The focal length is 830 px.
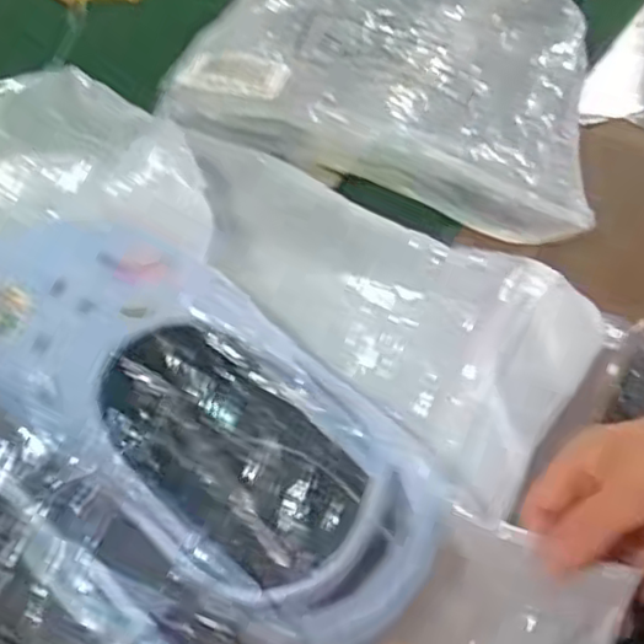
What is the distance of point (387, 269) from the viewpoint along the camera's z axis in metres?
0.423

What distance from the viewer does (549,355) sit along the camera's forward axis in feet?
1.280

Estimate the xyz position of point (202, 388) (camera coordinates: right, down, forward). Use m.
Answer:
(-0.045, 0.025, 0.321)

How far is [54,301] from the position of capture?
370 mm

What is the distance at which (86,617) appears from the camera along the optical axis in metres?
0.293

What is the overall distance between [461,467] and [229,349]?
120 mm

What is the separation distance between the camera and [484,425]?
0.383m

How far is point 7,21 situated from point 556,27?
0.424 meters

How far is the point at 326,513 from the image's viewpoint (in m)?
0.312

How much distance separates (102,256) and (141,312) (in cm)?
6.6

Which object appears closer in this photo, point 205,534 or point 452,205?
point 205,534

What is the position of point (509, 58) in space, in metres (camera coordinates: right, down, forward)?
(0.134, -0.189, 0.571)

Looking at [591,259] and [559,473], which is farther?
[591,259]

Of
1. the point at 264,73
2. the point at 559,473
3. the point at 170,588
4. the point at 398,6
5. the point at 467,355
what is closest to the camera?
the point at 170,588

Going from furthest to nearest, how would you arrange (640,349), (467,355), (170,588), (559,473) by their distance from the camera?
(640,349), (467,355), (559,473), (170,588)

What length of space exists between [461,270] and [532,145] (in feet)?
0.446

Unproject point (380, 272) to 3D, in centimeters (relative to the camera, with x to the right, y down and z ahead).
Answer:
(3.0, -2.6, 42.4)

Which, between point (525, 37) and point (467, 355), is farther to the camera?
point (525, 37)

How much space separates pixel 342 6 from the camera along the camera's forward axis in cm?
56.4

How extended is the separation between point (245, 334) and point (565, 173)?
0.259 meters

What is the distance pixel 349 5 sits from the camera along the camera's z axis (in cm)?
56.7

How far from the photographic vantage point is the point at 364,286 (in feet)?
1.386

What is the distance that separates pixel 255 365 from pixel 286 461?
0.042 metres
